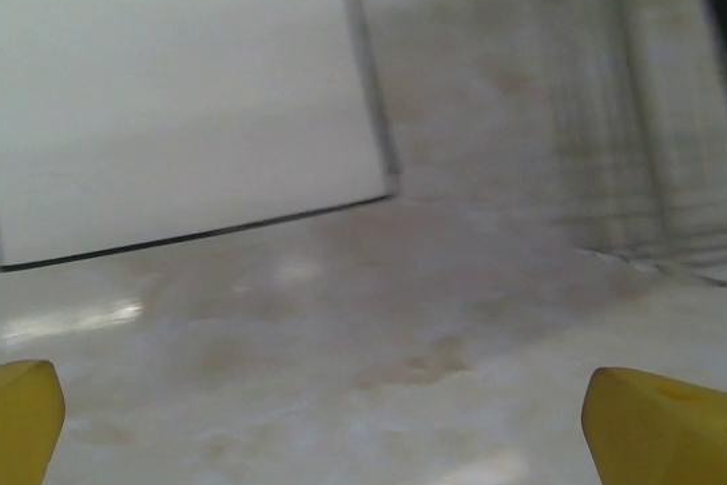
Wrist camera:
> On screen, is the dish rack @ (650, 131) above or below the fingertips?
Above.
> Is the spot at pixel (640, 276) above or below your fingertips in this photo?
Above.
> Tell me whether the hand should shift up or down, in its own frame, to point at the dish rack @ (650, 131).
Down.
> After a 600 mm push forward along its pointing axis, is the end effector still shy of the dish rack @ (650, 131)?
No.
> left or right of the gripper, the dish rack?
right
